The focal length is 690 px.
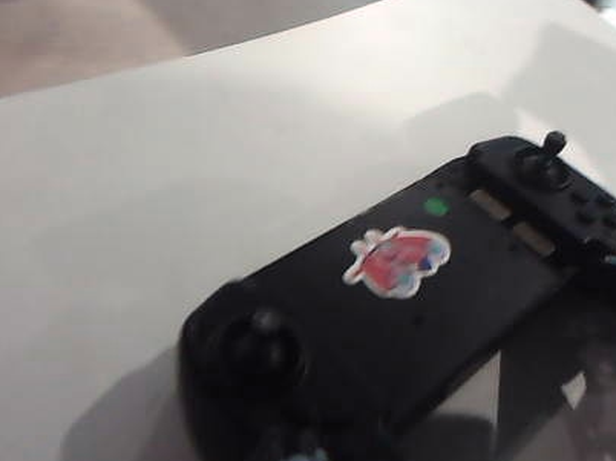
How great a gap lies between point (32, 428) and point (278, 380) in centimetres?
8.7

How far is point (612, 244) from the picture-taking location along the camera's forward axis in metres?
0.305

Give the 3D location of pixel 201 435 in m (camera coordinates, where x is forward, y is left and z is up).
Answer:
(0.251, 0.037, -0.071)

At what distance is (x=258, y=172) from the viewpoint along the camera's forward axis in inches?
13.66

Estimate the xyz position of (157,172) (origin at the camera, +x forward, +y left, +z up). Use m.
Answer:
(0.333, 0.071, 0.028)

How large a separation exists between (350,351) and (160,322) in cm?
7.9

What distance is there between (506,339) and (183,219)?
0.150m

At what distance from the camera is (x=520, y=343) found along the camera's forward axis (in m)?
0.315

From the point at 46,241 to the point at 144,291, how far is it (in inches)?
1.82

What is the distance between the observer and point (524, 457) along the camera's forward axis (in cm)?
28.1

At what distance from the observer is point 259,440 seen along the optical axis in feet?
0.732

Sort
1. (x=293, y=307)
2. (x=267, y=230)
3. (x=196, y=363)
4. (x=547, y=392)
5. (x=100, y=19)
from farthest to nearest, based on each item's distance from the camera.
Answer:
(x=100, y=19) > (x=267, y=230) > (x=547, y=392) > (x=293, y=307) > (x=196, y=363)

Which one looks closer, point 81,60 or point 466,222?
point 466,222

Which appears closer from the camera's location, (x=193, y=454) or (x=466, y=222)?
(x=193, y=454)

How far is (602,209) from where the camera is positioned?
12.62 inches

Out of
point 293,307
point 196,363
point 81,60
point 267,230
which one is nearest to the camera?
point 196,363

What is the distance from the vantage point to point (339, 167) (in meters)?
0.362

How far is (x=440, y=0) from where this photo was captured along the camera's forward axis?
19.28 inches

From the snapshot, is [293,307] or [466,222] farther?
[466,222]

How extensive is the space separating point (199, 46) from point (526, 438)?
4.439 feet

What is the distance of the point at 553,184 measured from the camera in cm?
32.5

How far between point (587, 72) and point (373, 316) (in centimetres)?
29.9

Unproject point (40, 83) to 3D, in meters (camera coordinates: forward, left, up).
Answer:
(1.338, 0.503, 0.279)
